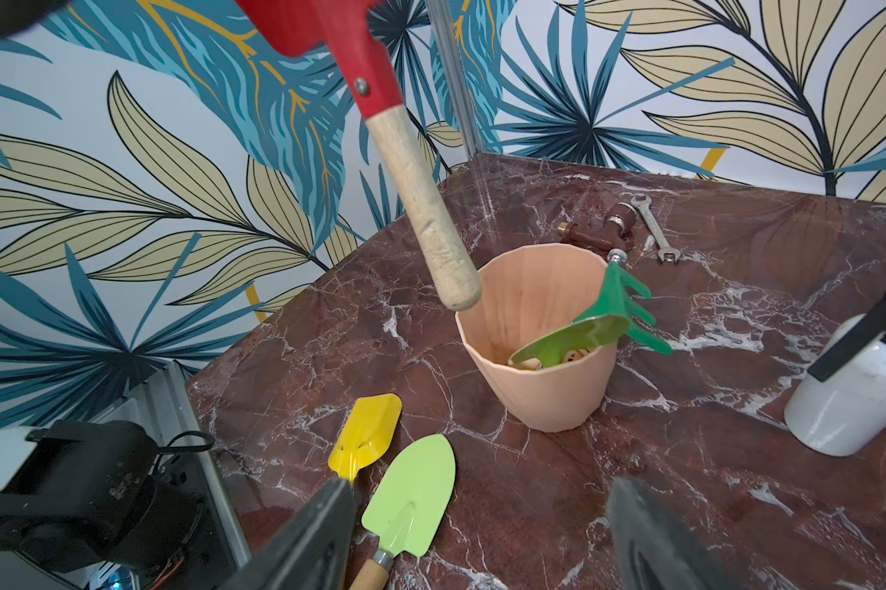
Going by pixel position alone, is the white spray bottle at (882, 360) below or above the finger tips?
In the shot, the white spray bottle at (882, 360) is above the finger tips.
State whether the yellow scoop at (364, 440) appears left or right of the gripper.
Pretty sure it's left.
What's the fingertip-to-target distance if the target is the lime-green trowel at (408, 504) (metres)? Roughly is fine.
0.26 metres, roughly.
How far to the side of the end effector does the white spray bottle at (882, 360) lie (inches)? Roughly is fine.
I'd say 9 inches to the right.
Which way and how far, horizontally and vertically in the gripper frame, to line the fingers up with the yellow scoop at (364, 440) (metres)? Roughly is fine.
Move the gripper 0.12 metres to the left and 0.19 metres down.
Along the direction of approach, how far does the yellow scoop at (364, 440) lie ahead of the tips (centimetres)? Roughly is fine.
Estimated 19 centimetres.
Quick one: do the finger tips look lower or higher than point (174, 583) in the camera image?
The finger tips are higher in the camera image.
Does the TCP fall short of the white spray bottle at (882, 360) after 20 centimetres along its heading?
No
